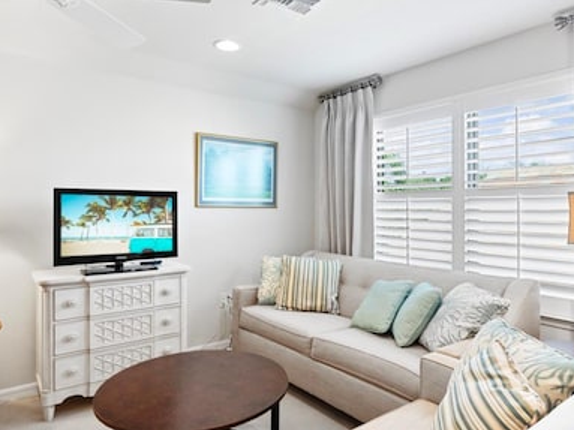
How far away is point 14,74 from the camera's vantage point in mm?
2895

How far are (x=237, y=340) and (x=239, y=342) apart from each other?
0.03 metres

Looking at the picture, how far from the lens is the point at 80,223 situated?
2896mm

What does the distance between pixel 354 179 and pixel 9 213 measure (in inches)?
102

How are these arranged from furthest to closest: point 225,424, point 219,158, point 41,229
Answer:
point 219,158 > point 41,229 > point 225,424

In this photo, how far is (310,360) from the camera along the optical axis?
270 cm

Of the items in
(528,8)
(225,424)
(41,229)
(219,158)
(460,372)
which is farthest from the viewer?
(219,158)

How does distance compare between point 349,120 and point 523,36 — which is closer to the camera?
point 523,36

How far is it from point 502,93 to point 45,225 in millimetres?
3252

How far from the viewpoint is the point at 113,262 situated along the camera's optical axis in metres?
3.09

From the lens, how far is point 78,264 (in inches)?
115

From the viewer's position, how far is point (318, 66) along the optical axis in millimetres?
3369

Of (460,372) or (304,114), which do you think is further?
(304,114)

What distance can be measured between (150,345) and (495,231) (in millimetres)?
2486

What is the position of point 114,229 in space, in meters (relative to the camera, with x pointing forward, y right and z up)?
(3.03, -1.20, -0.10)

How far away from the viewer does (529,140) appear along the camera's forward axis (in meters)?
2.59

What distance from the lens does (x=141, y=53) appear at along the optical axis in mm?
3130

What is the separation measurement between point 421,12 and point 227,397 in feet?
7.54

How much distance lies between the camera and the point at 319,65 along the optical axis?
3.33 meters

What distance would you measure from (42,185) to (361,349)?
241 cm

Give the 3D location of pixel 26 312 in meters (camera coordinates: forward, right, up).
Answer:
(2.98, -1.75, -0.65)

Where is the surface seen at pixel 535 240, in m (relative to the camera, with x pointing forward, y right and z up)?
(2.58, 1.58, -0.16)

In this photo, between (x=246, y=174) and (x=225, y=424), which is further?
(x=246, y=174)
